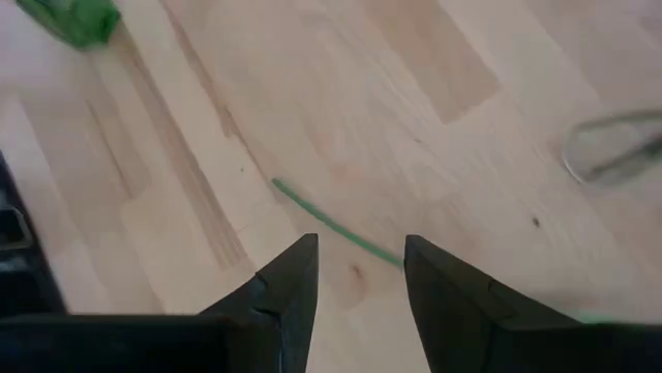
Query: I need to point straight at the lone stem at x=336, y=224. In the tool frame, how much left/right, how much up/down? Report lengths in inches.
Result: left by 0.3; down by 2.5
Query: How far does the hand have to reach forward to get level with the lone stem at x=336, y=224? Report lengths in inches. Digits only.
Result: 5.5
